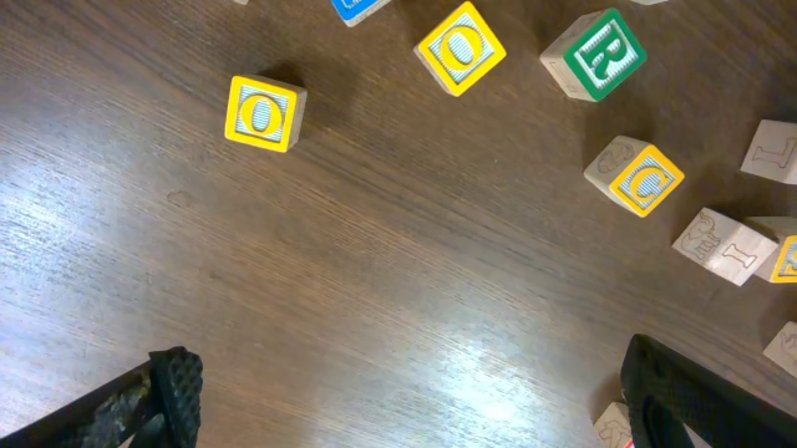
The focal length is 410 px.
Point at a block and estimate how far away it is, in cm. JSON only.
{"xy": [461, 50], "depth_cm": 18.4}
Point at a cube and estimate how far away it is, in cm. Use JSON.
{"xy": [267, 101], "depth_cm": 18.9}
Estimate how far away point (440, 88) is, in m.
0.219
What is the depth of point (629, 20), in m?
0.210
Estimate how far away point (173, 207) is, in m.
0.236
